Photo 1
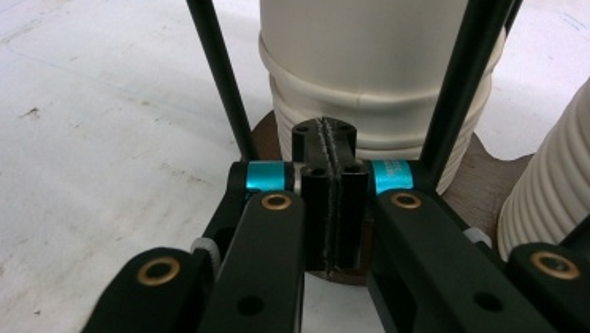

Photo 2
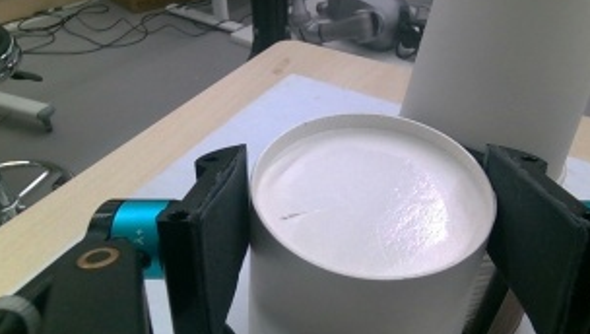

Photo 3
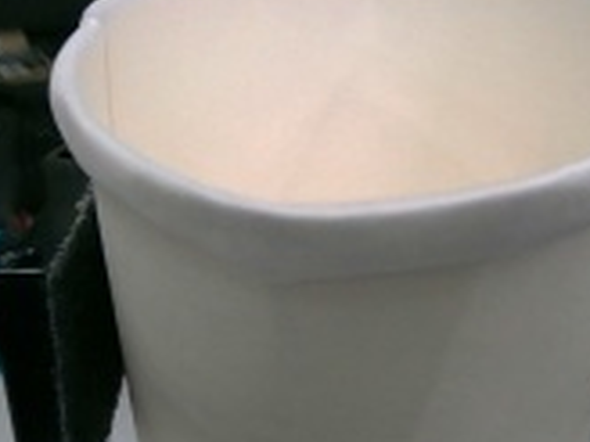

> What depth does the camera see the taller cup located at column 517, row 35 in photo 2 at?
~12.2 cm
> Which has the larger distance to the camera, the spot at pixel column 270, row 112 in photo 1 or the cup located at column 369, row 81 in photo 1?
the spot at pixel column 270, row 112 in photo 1
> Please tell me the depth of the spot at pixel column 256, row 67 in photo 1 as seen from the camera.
~21.9 cm
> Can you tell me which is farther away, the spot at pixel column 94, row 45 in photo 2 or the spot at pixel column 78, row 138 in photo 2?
the spot at pixel column 94, row 45 in photo 2
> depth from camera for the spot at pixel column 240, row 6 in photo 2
~222.8 cm
